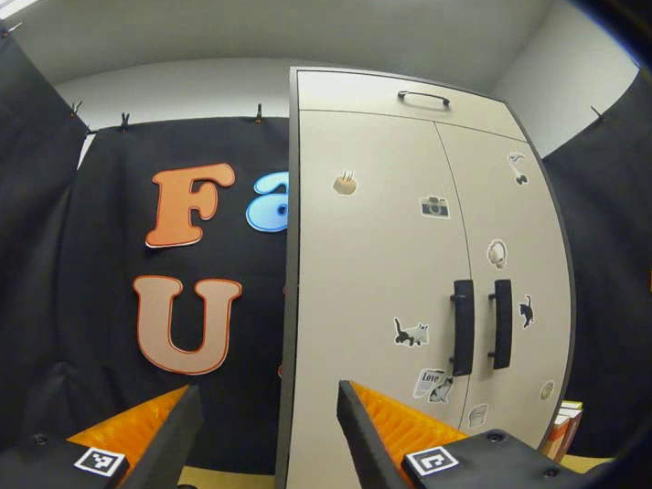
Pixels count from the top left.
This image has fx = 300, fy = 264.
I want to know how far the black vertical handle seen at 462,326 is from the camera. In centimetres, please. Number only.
34.8
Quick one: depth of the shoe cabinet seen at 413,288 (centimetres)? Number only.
39.5
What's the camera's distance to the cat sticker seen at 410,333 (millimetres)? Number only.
375
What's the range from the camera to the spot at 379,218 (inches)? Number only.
16.7
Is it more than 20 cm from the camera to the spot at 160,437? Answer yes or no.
No
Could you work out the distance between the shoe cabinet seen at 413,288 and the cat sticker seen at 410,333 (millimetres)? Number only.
70
